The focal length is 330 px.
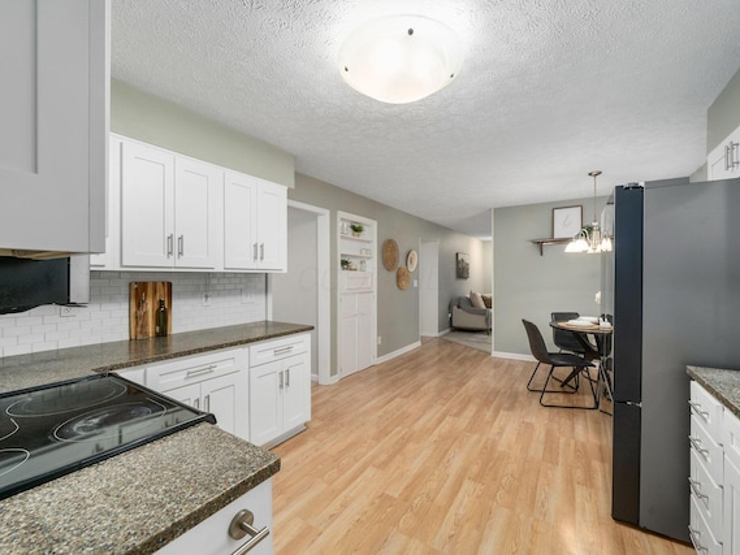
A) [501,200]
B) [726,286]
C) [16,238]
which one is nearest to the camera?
[16,238]

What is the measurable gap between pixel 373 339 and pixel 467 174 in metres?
2.51

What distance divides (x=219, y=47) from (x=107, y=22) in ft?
4.52

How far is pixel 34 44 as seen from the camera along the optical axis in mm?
468

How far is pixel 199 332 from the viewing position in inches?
99.4

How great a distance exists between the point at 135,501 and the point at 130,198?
6.19 ft

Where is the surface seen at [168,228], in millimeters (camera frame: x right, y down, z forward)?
(-1271, -313, 2154)

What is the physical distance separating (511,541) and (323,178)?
11.2 feet

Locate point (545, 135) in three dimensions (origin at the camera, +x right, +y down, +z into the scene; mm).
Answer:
(1384, -1114, 2579)

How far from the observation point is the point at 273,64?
179cm

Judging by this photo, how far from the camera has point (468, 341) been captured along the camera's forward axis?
6439mm

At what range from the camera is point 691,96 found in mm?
1993

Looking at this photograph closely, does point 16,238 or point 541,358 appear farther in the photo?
point 541,358

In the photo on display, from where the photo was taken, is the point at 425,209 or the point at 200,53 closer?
the point at 200,53

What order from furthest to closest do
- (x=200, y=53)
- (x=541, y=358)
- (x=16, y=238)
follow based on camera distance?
(x=541, y=358) → (x=200, y=53) → (x=16, y=238)

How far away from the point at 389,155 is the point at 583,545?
2935 mm

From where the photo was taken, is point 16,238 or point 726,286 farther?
point 726,286

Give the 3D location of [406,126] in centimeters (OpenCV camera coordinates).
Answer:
(28, -112, 247)

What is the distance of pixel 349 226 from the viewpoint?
171 inches

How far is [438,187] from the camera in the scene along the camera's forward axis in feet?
13.4

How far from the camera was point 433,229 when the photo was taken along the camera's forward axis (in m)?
6.62

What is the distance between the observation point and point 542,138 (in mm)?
2628

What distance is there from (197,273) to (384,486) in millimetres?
2013
